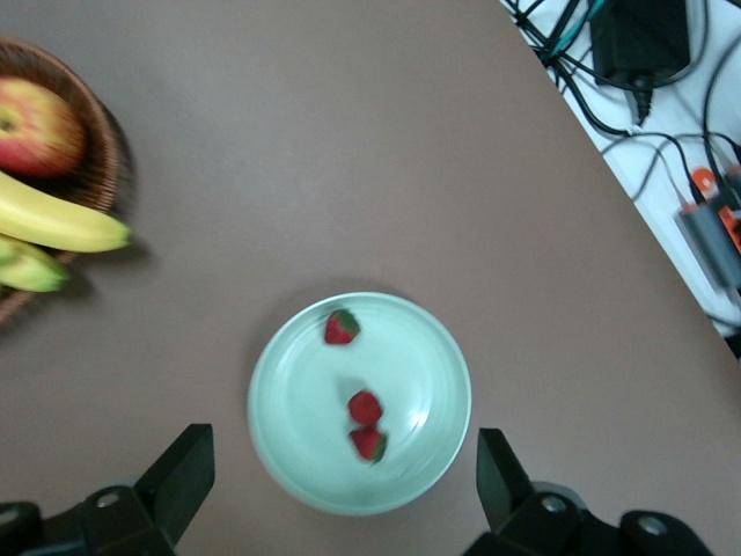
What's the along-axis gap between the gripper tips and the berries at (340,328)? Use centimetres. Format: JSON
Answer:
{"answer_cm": 23.5}
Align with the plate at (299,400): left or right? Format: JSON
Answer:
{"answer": "left"}
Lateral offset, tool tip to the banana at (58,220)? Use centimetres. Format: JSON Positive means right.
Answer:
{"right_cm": -22.5}
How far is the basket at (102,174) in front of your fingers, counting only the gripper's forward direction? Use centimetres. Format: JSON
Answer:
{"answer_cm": 22.5}
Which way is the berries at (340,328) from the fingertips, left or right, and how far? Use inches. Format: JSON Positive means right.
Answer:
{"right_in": -0.8}
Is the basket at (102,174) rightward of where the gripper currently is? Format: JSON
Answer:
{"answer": false}
